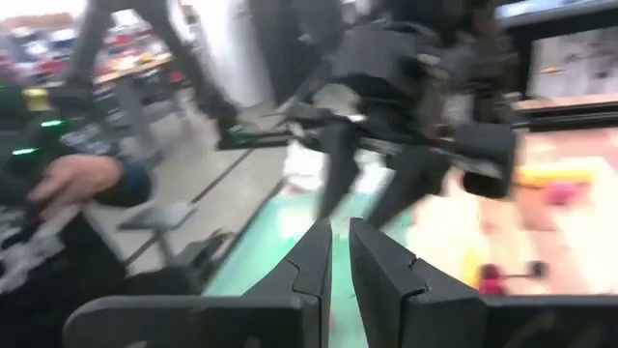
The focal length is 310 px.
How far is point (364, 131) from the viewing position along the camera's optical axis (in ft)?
0.838

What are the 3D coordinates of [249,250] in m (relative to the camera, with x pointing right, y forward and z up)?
(-0.085, 0.445, -0.106)

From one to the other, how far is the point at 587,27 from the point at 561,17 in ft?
0.258

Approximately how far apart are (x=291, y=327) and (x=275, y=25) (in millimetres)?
671

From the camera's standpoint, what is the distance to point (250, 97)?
424.4cm

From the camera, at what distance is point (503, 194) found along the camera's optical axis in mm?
226

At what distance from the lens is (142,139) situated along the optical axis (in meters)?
3.354

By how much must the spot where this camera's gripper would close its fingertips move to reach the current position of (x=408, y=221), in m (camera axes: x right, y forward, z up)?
(0.125, 0.320, -0.044)

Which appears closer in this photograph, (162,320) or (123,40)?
(162,320)

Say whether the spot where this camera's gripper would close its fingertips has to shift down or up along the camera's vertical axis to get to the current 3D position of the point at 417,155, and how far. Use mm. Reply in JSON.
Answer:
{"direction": "up", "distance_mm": 34}

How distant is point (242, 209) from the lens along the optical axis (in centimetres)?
220.6

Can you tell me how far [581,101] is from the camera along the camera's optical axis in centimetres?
61.7

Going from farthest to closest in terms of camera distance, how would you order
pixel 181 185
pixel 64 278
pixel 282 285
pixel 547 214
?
pixel 181 185
pixel 64 278
pixel 547 214
pixel 282 285

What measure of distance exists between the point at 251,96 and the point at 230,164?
5.303 ft

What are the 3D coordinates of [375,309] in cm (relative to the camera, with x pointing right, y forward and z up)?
(1.7, 8.1, -3.5)

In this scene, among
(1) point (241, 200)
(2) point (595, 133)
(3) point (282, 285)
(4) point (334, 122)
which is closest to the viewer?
(3) point (282, 285)

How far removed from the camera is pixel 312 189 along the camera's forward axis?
0.526 metres

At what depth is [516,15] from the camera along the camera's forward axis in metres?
0.850

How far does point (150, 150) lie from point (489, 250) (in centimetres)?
363.8

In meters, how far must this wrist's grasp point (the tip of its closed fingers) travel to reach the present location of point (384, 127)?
0.150

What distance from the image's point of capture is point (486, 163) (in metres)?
0.204

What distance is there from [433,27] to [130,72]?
3503 mm

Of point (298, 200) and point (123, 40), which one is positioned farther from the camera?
point (123, 40)

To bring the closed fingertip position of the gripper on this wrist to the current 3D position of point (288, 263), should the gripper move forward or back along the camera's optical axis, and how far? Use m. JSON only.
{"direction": "back", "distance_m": 0.038}

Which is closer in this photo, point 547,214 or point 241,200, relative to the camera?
point 547,214

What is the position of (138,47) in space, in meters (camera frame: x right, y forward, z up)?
(-1.949, 3.548, 1.459)

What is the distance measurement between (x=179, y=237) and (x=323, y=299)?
7.177ft
